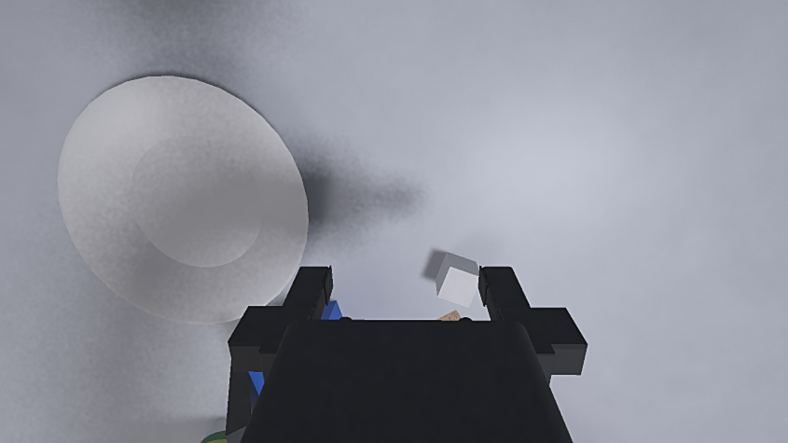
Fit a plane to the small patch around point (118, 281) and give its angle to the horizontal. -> about 28°
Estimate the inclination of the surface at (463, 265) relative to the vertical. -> about 0°
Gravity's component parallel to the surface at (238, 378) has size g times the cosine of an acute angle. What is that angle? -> about 0°
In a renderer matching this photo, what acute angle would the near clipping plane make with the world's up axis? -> about 74°
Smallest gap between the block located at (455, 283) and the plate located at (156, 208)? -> about 9.0 centimeters
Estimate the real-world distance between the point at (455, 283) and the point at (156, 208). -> about 20.7 centimeters
